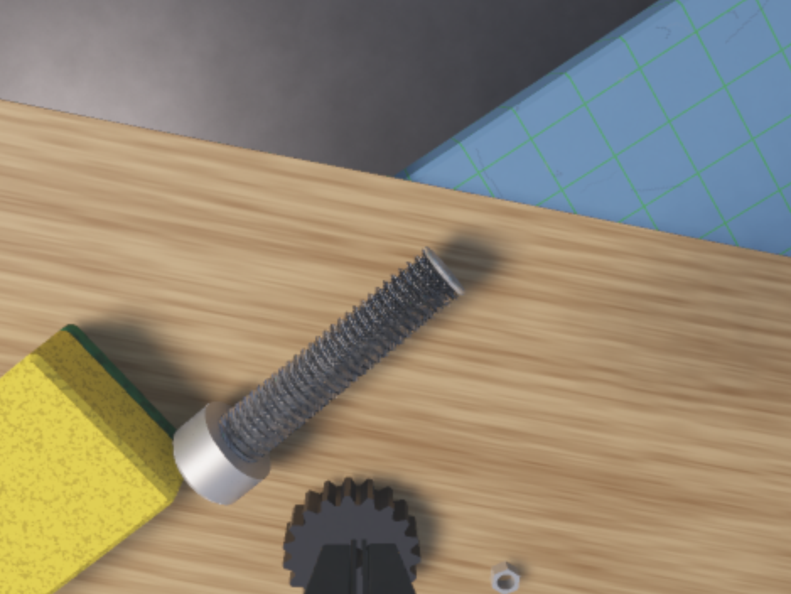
**Question:** Checking: how far is the nut at (505, 584) from my camera right now, in metres? Leave out the unit.
**Answer:** 0.268

**Question:** How far must the jaws travel forward to reach the level of the gear at (344, 523), in metres? Leave out the unit.
**Answer:** 0.095

**Question:** Estimate the sideways and vertical offset of the bolt at (307, 382) from the gripper's line of sight. In metres, please. Leave out the unit. Count left and down as positive.
**Answer:** (0.016, -0.002)

